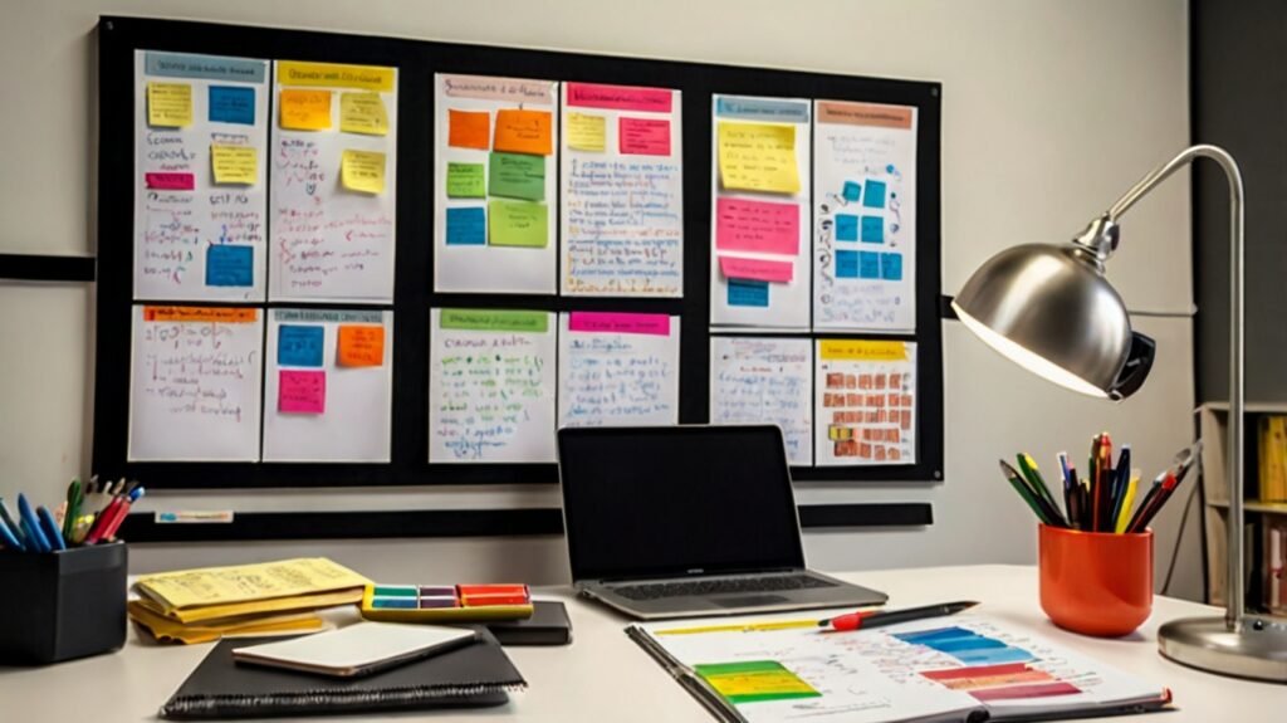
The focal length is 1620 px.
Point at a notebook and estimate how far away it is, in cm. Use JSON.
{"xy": [345, 693], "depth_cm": 109.2}
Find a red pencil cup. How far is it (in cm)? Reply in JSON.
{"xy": [1095, 579], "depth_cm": 131.2}
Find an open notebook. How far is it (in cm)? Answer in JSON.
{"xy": [890, 673], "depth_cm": 117.5}
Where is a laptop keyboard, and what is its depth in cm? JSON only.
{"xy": [719, 586], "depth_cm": 148.7}
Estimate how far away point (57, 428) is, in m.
1.575
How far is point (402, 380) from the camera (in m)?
1.656
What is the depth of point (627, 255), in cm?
172.2
